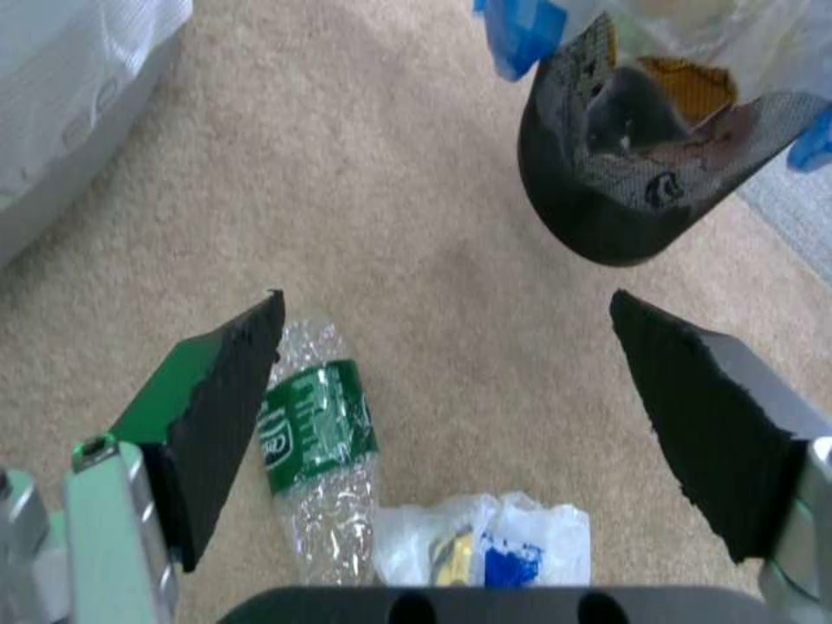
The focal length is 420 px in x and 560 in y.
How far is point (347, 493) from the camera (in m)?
0.281
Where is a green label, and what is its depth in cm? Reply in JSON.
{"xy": [313, 421], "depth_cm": 28.5}
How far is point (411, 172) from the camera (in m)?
0.458
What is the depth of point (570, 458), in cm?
41.7
